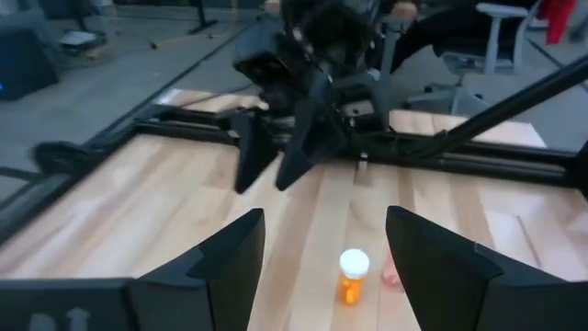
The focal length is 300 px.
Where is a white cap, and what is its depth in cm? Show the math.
Location: (354, 260)
Edges: (354, 249), (354, 279)
Apparent size = 279 - 249 = 30 px
Physical size: about 2.6 cm
Distance from the camera = focal length * physical size / apparent size = 300 * 2.6 / 30 = 26.0 cm
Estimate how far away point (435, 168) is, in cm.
45.7
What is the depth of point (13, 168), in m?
1.779
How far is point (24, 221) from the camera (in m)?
0.385
